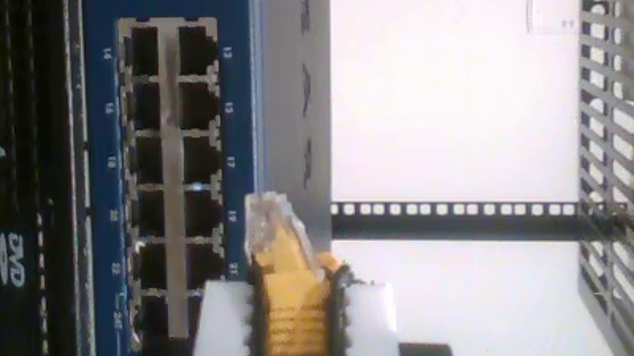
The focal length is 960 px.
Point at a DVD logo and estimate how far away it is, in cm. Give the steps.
Position in the image: (11, 242)
Edge pixels: (11, 233), (11, 284)
Size in the image = 284 - 233 = 51 px
Actual size ≈ 1.3 cm
Depth = focal length * actual size / size in the image = 960 * 1.3 / 51 = 24.5 cm
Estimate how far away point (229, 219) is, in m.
0.248
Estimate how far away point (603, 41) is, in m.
0.570
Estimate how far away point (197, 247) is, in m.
0.250
